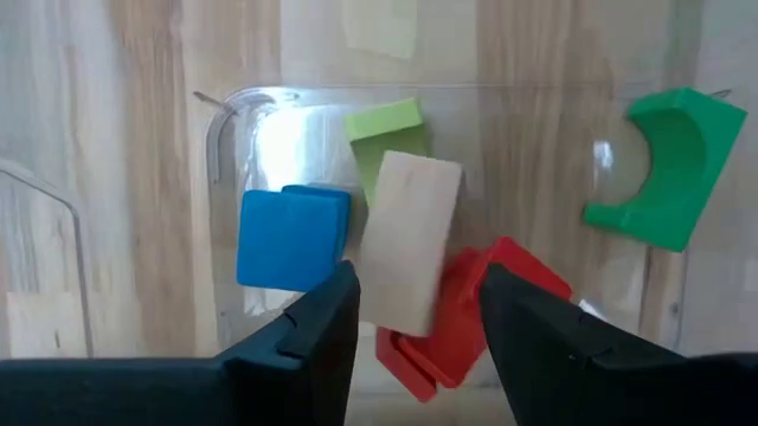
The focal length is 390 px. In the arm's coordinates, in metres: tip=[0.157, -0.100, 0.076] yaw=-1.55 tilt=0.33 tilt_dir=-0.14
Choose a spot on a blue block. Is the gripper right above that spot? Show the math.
Blue block: pixel (301, 266)
Where the gripper would land: (396, 254)
Error right in the image ≈ -0.039 m
Error up in the image ≈ 0.000 m
Image right, in the arm's axes = (cos(yaw), sin(yaw)) = (cos(-1.55), sin(-1.55)) = (0.021, -1.000)
Image up, in the arm's axes = (-sin(yaw), cos(yaw)) = (1.000, 0.021)
Move = error right × image right + error up × image up = -0.039 × (0.021, -1.000) + 0.000 × (1.000, 0.021) = (-0.001, 0.039) m
New position = tip + move = (0.157, -0.100) + (-0.001, 0.039) = (0.156, -0.061) m
Distance to move = √((-0.001)² + 0.039²) = 0.039 m
Lined up (within 0.02 m)? 0.039 ≥ 0.02, so no
